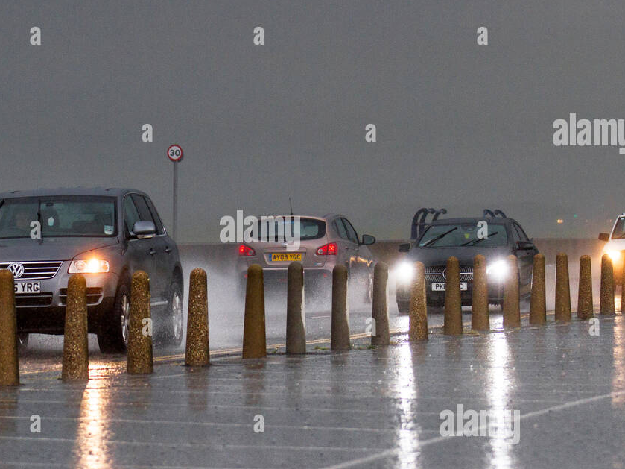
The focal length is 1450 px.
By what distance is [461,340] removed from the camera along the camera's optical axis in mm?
17349

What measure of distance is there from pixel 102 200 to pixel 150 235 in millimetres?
1022

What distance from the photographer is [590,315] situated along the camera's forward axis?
2205cm

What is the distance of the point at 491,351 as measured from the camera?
15736mm

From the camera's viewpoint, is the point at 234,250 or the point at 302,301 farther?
the point at 234,250

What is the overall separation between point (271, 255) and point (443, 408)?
1314 cm

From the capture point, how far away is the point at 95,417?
998 cm

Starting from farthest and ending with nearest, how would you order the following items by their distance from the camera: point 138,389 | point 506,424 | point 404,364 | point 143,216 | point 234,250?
point 234,250 > point 143,216 > point 404,364 > point 138,389 > point 506,424

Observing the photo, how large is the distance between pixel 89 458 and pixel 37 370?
233 inches

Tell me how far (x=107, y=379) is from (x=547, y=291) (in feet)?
76.7

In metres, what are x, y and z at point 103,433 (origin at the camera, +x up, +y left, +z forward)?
(-1.26, 1.33, 9.18)

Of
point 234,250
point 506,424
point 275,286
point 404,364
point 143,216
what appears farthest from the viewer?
point 234,250

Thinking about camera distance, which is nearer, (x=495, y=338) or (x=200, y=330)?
(x=200, y=330)

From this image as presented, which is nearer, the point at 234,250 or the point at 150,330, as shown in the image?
the point at 150,330

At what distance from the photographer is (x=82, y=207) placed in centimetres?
1635

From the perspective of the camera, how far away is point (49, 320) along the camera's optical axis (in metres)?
14.9

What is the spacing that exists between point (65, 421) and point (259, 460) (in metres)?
2.11

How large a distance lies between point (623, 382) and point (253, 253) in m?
11.9

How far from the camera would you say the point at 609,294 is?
23.2 meters

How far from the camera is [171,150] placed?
3236 cm

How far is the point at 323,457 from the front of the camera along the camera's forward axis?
826 centimetres

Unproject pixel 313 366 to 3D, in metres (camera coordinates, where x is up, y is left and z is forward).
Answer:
(-1.26, -0.01, 13.87)

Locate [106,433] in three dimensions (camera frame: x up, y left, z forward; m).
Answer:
(-1.26, 1.31, 9.18)
